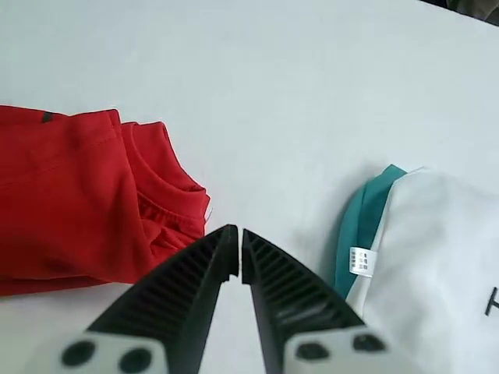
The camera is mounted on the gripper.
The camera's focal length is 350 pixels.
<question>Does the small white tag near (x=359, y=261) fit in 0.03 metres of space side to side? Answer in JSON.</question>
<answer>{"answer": true}</answer>
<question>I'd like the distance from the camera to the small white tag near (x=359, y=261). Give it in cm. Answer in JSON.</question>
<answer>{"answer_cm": 19.1}</answer>
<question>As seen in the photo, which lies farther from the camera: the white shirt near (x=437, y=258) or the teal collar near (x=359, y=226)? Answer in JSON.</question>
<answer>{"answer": "teal collar"}</answer>
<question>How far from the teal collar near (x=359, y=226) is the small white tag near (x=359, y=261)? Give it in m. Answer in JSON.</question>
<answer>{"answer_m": 0.044}</answer>
